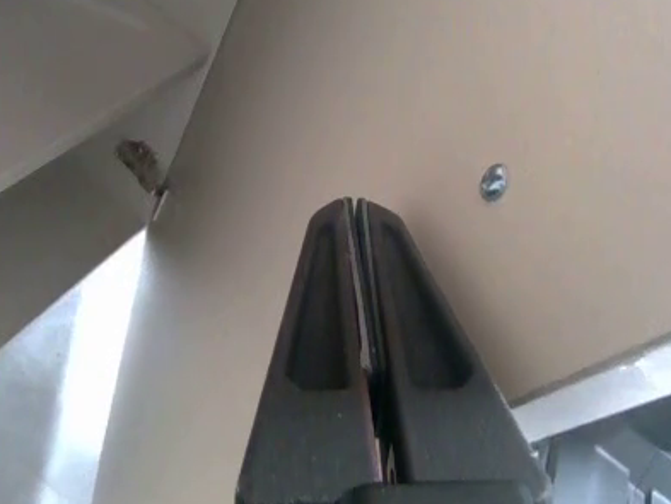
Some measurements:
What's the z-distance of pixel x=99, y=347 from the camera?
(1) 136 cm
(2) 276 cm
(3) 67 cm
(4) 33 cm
3
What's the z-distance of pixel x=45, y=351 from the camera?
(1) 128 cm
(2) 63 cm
2
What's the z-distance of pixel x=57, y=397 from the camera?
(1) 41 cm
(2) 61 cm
2
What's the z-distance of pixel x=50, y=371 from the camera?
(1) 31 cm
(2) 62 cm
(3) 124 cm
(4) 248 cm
2
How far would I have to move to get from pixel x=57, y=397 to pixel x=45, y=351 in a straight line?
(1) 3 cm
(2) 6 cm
2
